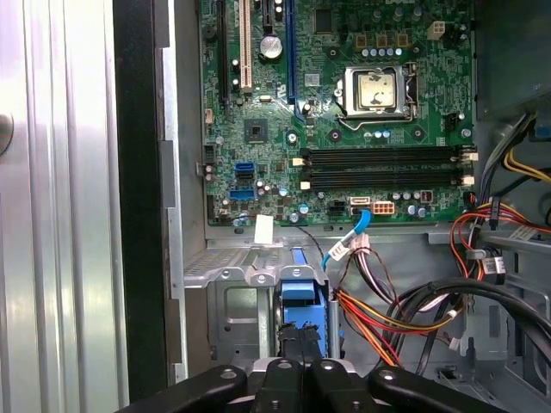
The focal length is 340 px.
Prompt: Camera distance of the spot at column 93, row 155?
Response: 13.1 inches

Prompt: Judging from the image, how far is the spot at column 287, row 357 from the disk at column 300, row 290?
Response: 1.7 inches

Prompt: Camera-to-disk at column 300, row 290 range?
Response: 6.6 inches

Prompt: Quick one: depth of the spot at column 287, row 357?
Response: 5.1 inches

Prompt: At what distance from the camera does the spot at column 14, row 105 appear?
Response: 13.1 inches

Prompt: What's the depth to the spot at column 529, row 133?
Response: 12.4 inches

